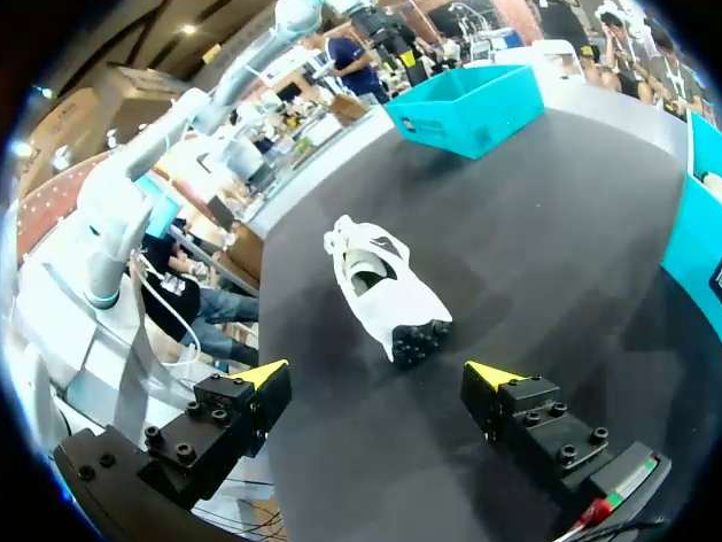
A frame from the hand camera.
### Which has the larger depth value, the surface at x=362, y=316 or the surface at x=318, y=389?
the surface at x=318, y=389

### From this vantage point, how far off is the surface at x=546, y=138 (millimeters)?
341 mm

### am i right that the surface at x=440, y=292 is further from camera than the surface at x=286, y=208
nope

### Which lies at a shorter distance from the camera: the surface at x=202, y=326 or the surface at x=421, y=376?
the surface at x=421, y=376

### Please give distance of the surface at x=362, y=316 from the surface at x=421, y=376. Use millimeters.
114 mm

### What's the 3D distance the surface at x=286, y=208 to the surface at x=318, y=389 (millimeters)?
1259 mm

